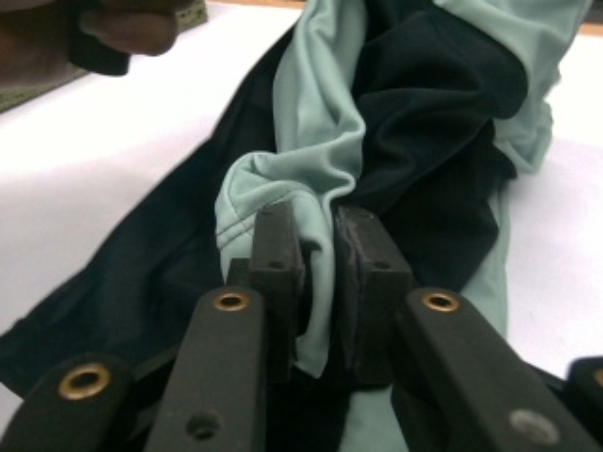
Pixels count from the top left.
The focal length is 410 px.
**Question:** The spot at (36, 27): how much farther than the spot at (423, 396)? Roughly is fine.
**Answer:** 0.06 metres

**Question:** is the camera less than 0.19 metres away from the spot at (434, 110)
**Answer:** yes

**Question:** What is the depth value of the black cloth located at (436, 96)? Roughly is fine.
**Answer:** 0.13 metres

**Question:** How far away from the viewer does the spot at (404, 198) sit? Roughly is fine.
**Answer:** 0.15 metres

